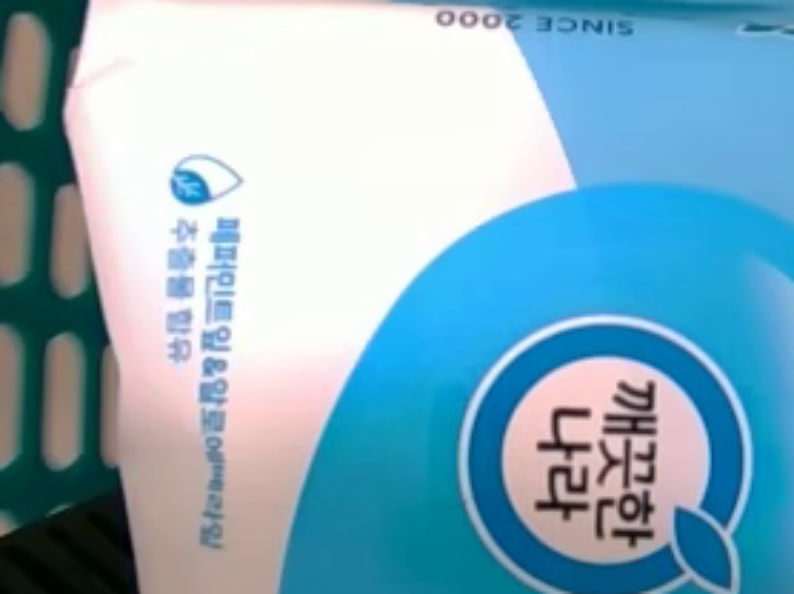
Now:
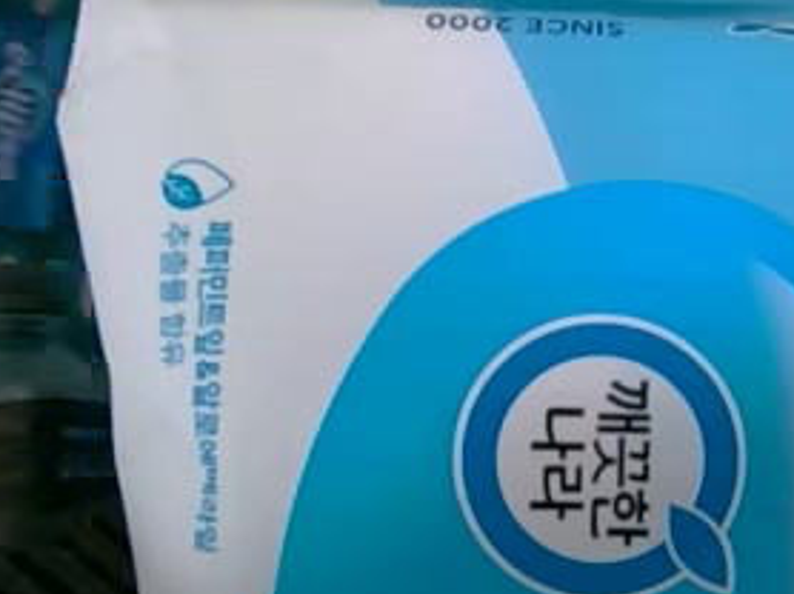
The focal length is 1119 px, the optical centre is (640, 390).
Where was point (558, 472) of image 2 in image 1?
moved
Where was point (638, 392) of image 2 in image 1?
moved
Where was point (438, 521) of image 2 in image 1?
moved
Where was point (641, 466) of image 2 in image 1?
moved
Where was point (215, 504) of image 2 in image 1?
moved
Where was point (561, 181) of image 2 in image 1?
moved
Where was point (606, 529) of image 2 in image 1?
moved
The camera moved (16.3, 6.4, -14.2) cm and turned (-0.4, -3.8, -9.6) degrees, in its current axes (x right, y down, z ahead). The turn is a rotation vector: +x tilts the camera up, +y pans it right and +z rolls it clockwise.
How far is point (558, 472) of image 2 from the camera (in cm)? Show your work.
Same point in image 1: it moved, so can't triangulate
Estimated depth: about 8.0 cm
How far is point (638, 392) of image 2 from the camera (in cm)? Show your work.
Same point in image 1: it moved, so can't triangulate
Estimated depth: about 8.0 cm
